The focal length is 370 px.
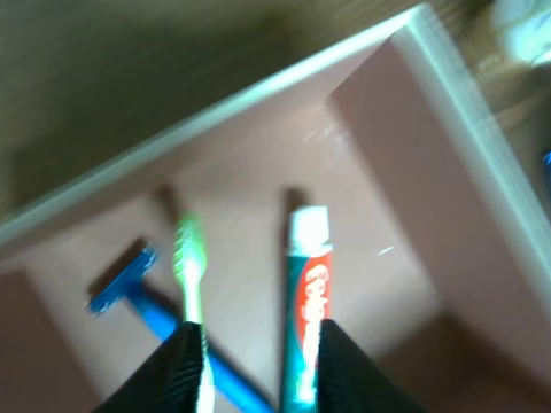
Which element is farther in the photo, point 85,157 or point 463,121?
point 85,157

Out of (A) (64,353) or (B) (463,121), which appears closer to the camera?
(B) (463,121)

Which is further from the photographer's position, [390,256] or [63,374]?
[390,256]

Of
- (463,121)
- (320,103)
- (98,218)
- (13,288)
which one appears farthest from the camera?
(320,103)

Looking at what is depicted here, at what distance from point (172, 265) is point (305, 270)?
7.0 cm

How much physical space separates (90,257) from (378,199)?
16.2 centimetres

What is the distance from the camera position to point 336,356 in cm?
7.3

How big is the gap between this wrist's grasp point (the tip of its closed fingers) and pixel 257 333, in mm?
114

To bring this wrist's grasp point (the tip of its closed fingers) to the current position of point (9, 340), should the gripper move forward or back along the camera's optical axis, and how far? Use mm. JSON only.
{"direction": "forward", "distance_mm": 39}

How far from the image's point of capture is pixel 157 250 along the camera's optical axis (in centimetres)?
19.3

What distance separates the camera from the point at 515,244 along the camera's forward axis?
0.146m

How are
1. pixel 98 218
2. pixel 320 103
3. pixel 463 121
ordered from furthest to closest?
pixel 320 103, pixel 98 218, pixel 463 121

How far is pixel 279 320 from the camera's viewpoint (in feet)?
0.676

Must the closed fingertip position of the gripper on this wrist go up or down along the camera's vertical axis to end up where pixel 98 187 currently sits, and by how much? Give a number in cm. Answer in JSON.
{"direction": "up", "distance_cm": 4.0}

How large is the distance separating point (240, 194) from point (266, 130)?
39 mm

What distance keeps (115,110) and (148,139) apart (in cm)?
2.3

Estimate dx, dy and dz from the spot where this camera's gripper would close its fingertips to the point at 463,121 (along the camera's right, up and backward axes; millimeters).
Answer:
(73, 64, -41)

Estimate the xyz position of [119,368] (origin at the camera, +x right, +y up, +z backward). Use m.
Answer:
(-0.081, -0.084, -0.187)

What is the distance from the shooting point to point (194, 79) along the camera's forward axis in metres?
0.205

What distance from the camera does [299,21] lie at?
8.59 inches

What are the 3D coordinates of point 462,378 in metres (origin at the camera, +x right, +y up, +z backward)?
(0.110, -0.102, -0.226)

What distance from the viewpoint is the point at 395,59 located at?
146 mm

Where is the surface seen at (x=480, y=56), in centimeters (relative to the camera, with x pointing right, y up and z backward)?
(12.8, 9.4, -24.1)

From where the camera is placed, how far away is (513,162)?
0.243m

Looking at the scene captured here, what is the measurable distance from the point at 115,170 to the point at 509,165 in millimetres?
235

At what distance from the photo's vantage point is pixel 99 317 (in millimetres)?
186

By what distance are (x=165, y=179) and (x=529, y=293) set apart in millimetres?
171
